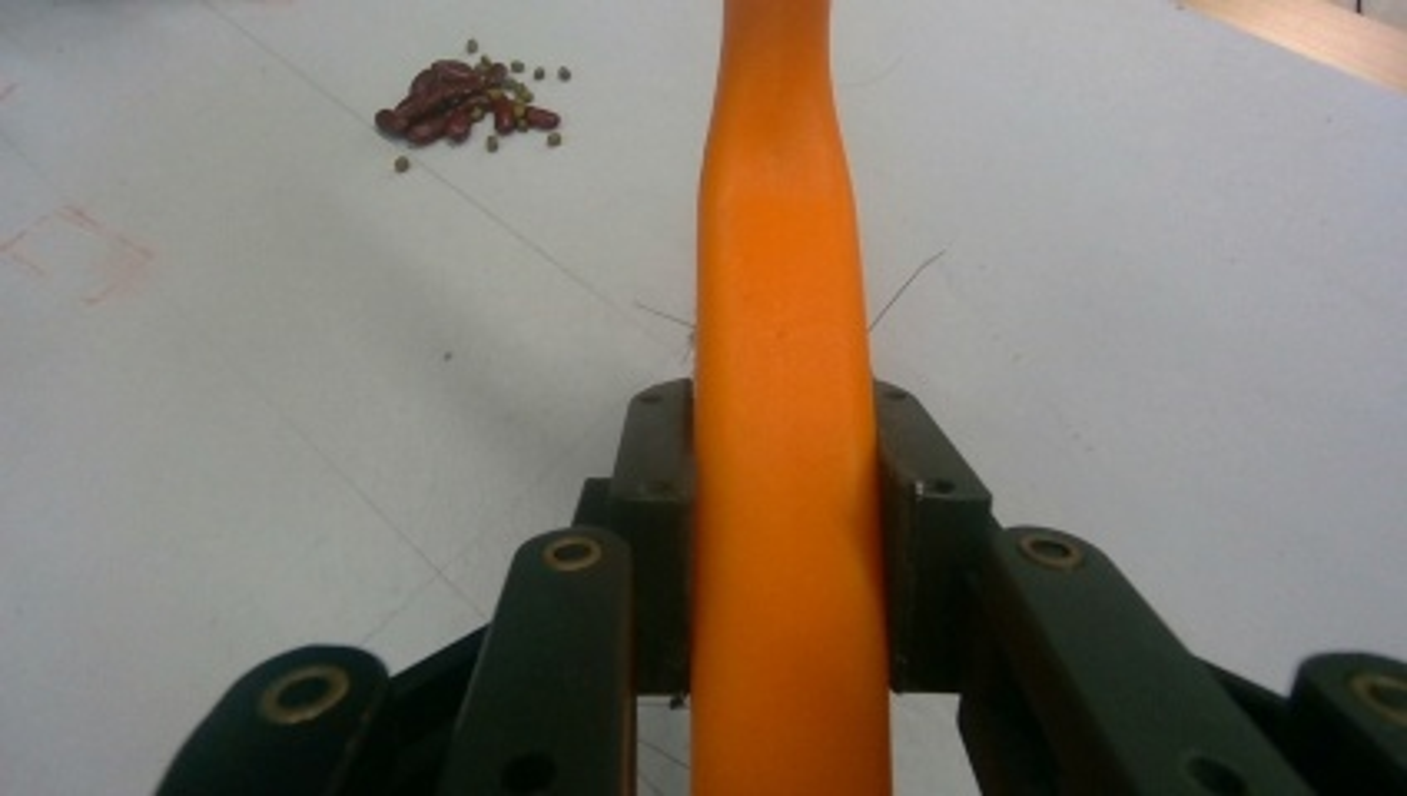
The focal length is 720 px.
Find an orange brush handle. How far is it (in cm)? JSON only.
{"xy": [788, 575], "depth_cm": 8.2}
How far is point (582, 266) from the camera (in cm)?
23.9
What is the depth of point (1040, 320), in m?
0.237
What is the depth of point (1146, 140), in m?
0.283
